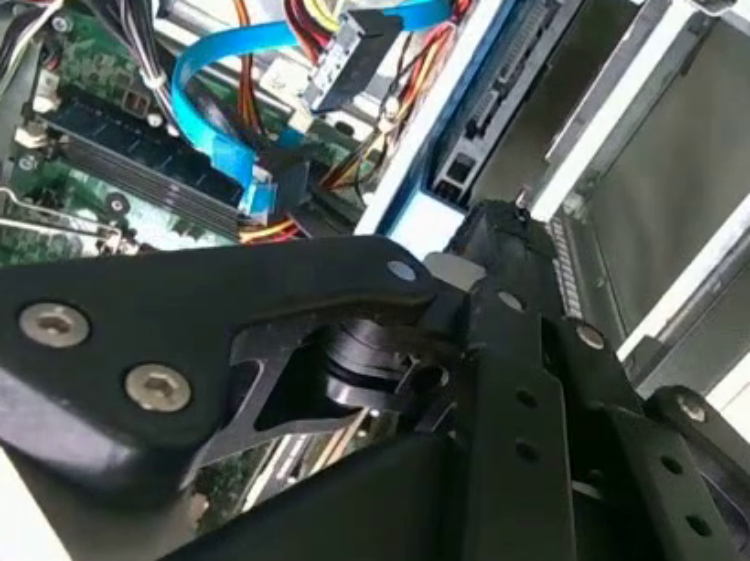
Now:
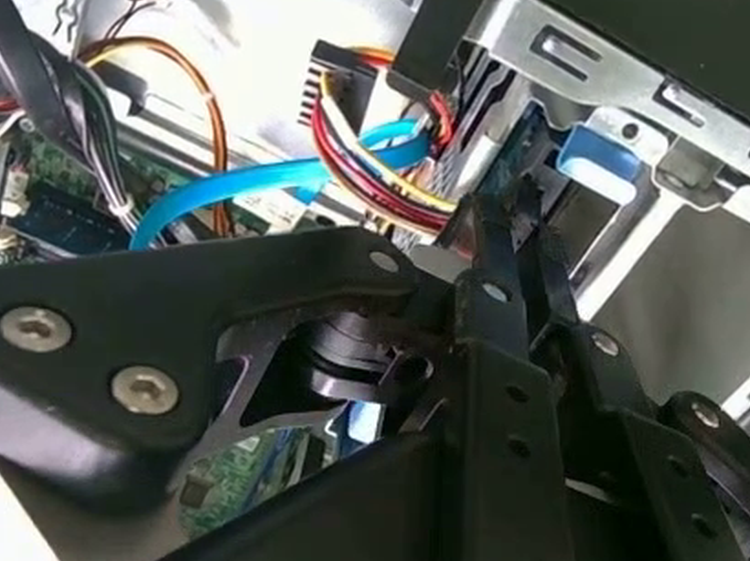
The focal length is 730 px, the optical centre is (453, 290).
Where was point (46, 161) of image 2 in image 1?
[77, 63]
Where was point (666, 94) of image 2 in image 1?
out of view
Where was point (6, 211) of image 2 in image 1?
[38, 106]
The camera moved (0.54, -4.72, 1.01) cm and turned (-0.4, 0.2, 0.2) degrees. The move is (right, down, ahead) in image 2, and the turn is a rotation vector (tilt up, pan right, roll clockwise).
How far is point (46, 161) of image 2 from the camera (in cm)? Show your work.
In image 1: (77, 63)
Lens distortion: small
With the camera's turn undone = (77, 63) rotated by (0.4, -0.2, -0.2) degrees = (72, 58)
Disparity in y = 58 − 161 = -103 px
Pixels from centre = 58 − 290 = -232 px
Depth = (focal length × move down − pixels from centre × move ahead) / disparity = (730 × (-4.72) − (-232) × 1.01) / (-103) = (-3445.6 − (-234.32)) / (-103) = -3211.28 / (-103) = 31.2 cm
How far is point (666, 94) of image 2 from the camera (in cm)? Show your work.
In image 1: out of view, so can't triangulate
Estimated depth ≈ 12.9 cm
